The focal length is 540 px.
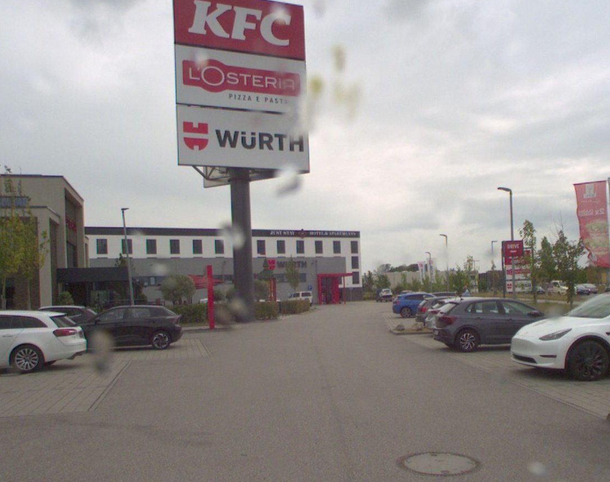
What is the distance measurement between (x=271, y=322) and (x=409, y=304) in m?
8.79

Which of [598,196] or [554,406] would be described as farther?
[598,196]

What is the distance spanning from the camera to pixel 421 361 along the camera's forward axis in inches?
486

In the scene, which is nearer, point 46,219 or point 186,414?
point 186,414

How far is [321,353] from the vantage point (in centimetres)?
1500

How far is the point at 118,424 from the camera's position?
672cm

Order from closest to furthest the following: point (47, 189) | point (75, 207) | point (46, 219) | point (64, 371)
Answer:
point (64, 371) → point (46, 219) → point (47, 189) → point (75, 207)

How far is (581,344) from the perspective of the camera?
9051 mm

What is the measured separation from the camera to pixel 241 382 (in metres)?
10.2

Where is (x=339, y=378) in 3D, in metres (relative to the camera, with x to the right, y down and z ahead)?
(0.68, 2.64, 10.18)

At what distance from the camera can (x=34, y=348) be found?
41.7 feet

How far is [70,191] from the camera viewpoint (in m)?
37.7

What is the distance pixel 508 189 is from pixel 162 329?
49.4 ft

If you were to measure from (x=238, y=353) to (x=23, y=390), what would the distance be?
676 centimetres

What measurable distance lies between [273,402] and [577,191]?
21.6 m

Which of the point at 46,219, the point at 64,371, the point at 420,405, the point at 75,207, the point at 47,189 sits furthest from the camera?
the point at 75,207

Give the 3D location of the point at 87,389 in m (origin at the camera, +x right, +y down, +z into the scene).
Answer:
(-4.06, 2.77, 10.05)

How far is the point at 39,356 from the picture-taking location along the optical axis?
12.8 metres

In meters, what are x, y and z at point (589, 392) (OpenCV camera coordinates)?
(4.35, 2.28, 7.84)

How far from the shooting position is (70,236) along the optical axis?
3972cm

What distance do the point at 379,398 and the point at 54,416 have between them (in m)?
4.63

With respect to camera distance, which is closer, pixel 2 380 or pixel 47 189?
pixel 2 380

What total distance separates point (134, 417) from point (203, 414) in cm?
93
